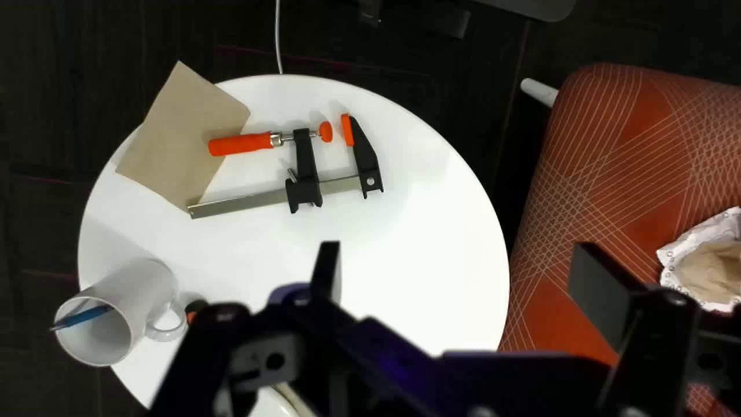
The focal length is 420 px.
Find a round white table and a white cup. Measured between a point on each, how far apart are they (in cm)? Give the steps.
Round white table: at (404, 242), depth ≈ 57.6 cm
White cup: at (144, 289), depth ≈ 53.1 cm
Gap in the image plane ≈ 33.3 cm
Depth gap = 57.6 − 53.1 = 4.5 cm
Distance = √(gap in the image plane² + depth gap²) = √(33.3² + 4.5²) = 33.6 cm
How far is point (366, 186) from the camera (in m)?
0.53
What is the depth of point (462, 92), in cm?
125.6
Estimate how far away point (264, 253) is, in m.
0.58
